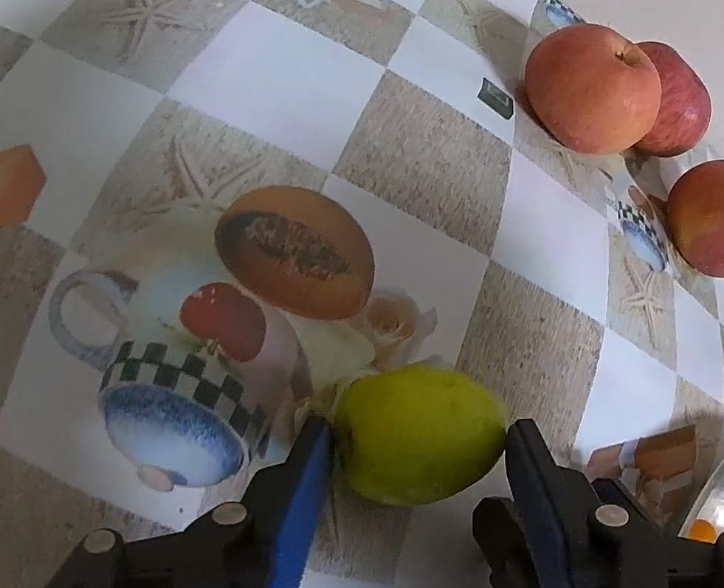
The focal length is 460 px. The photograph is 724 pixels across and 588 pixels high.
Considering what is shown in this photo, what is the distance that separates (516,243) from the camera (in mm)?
169

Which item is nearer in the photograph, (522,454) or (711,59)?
(522,454)

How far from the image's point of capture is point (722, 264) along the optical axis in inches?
8.13

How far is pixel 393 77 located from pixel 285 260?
0.301 feet

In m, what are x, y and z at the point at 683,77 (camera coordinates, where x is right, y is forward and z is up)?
(0.185, 0.195, 0.132)

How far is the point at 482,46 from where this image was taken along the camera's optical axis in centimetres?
20.9

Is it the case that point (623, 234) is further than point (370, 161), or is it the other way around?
point (623, 234)

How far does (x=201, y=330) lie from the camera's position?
12.3 centimetres

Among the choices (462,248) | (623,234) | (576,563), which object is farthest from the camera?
(623,234)

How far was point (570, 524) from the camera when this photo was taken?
0.223 feet

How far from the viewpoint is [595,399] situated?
168 mm

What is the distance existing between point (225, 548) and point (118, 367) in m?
0.067

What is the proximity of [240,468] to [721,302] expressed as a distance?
314 mm

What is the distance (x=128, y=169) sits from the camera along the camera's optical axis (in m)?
0.124

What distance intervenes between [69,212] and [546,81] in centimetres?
19.9

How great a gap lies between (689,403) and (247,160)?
23.8 centimetres

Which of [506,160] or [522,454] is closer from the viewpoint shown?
[522,454]

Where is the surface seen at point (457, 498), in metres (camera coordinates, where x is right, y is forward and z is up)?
(0.031, 0.139, -0.069)

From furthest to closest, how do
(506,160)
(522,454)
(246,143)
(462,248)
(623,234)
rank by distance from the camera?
(623,234) → (506,160) → (462,248) → (246,143) → (522,454)

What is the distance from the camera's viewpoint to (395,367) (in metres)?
0.142

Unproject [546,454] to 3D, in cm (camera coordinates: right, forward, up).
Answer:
(4.1, 9.1, -3.6)

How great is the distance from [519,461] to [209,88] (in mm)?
148

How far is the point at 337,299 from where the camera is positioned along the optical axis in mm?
140
